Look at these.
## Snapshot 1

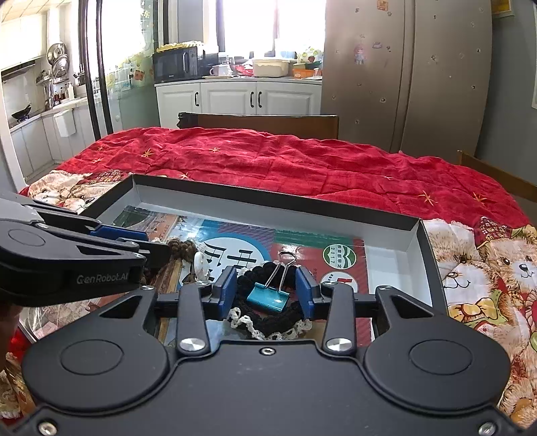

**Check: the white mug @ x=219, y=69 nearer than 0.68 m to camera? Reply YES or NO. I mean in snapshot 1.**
NO

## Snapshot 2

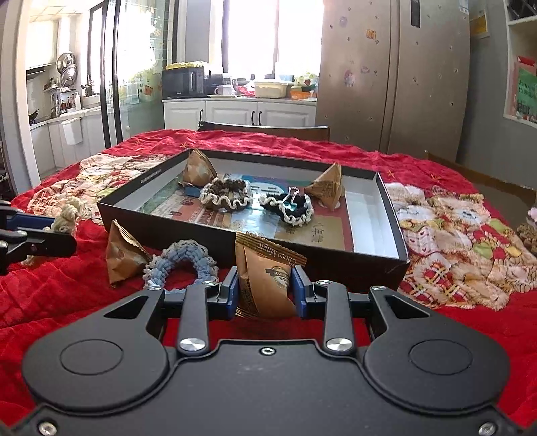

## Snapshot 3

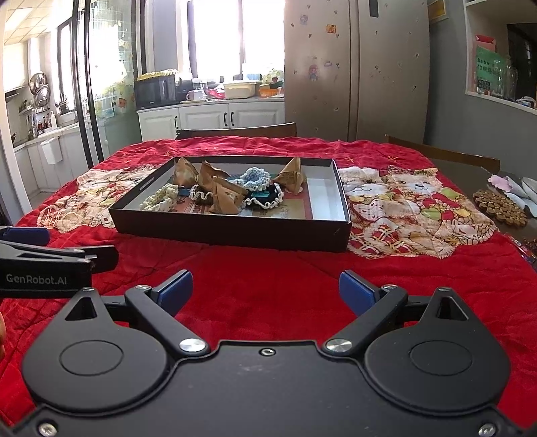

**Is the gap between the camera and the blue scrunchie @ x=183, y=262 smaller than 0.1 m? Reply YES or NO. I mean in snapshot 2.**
NO

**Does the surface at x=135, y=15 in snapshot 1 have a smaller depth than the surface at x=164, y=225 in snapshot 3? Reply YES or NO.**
NO

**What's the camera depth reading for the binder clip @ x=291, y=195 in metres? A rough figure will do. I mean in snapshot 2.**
0.32 m

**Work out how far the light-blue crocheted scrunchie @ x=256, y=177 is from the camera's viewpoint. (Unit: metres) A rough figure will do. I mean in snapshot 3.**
0.41 m

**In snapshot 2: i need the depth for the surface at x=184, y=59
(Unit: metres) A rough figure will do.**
2.09 m

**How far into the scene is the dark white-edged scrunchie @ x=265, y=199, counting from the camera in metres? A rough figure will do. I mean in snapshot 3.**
0.36 m

